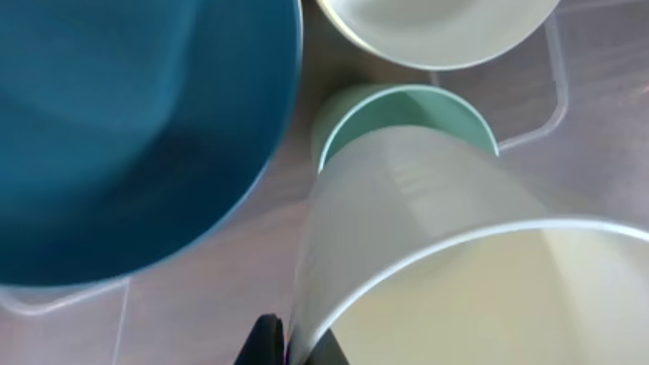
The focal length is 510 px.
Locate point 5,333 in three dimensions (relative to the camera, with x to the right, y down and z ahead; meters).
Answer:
(-0.195, 0.092, 0.299)

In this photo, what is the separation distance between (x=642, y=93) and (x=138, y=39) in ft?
0.96

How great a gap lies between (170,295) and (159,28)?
161 millimetres

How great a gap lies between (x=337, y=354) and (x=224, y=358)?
0.894 feet

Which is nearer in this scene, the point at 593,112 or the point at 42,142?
the point at 42,142

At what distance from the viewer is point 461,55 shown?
22.2 cm

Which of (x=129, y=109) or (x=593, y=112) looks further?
(x=593, y=112)

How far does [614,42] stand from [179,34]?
0.25 metres

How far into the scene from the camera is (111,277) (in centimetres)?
21.0

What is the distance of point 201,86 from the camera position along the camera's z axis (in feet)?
0.80

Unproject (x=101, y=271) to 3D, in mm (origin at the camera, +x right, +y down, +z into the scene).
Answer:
(-96, 38, 212)

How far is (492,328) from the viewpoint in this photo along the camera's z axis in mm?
138

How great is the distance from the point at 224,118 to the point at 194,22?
0.159ft

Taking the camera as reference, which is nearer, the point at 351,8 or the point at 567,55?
the point at 351,8

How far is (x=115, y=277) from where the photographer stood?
21.0 centimetres

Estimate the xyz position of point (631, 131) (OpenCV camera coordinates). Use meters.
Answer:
(0.189, -0.032, 0.319)

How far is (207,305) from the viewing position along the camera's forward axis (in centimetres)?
31.3

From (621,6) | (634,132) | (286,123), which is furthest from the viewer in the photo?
(634,132)

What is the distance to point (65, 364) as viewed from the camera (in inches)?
12.26

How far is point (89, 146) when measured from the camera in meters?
0.24

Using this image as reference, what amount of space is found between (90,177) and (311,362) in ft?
0.67

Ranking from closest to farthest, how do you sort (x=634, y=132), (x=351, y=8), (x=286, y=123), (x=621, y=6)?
(x=286, y=123) → (x=351, y=8) → (x=621, y=6) → (x=634, y=132)

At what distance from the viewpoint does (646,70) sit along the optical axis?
1.011 feet
